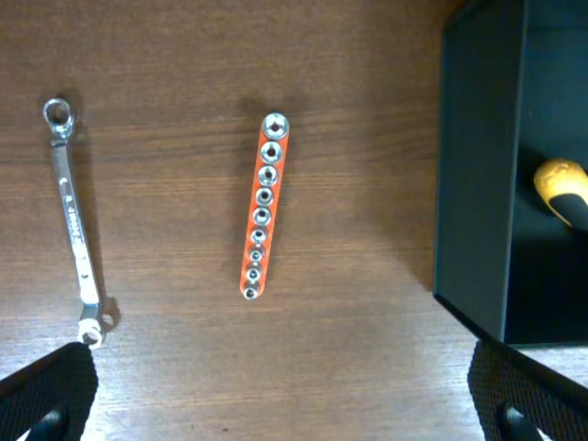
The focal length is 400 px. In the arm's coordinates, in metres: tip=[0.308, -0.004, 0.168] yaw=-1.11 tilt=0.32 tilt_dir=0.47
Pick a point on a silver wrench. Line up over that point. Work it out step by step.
Silver wrench: pixel (56, 112)
Where the gripper would land: (285, 236)
Gap right in the picture ~ -0.150 m
Gap up in the picture ~ 0.081 m
Picture right, in the arm's axes = (cos(yaw), sin(yaw)) = (cos(-1.11), sin(-1.11)) = (0.445, -0.896)
Picture up, in the arm's axes = (-sin(yaw), cos(yaw)) = (0.896, 0.445)
Move = gap right * picture right + gap up * picture up = -0.150 * (0.445, -0.896) + 0.081 * (0.896, 0.445) = (0.006, 0.170) m
Goal = tip + move = (0.308, -0.004) + (0.006, 0.170) = (0.314, 0.166) m
Length of the move = sqrt(0.006**2 + 0.170**2) = 0.170 m
Lined up to begin with (within 0.02 m)? 0.170 >= 0.02, so no
